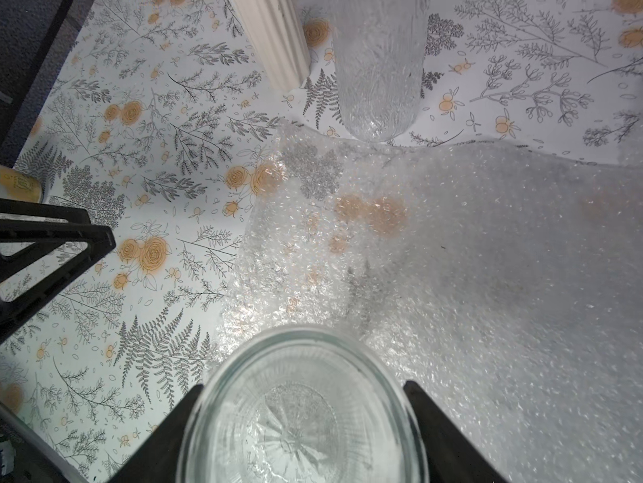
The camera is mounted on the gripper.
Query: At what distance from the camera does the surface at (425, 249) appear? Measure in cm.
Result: Depth: 27.1 cm.
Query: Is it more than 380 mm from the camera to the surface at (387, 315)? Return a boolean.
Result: false
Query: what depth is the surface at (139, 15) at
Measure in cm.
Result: I'd say 43.5 cm.
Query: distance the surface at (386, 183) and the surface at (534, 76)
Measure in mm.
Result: ~174 mm
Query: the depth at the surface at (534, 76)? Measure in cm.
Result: 29.0 cm, roughly.
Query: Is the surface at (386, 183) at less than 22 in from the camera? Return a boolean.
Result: true
